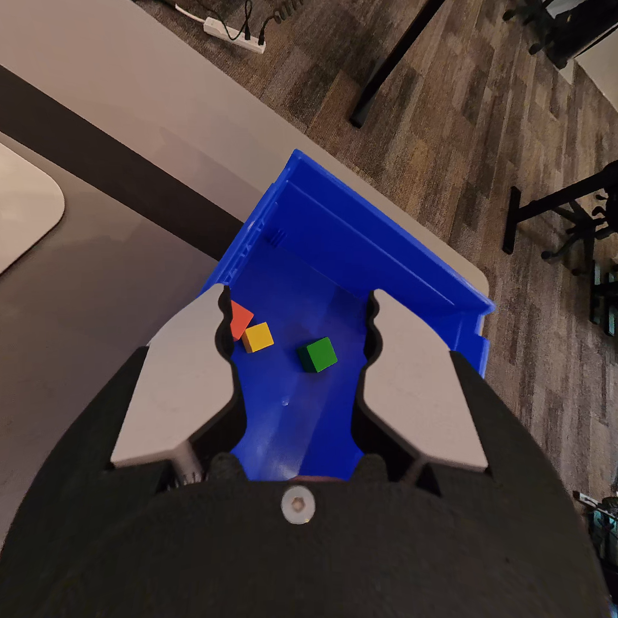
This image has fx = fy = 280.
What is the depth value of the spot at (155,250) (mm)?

236 mm

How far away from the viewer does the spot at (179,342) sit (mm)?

90 mm

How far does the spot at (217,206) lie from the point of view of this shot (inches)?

10.5 in

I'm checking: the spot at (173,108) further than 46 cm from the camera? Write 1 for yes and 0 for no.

0

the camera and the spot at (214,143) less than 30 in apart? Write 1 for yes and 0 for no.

1

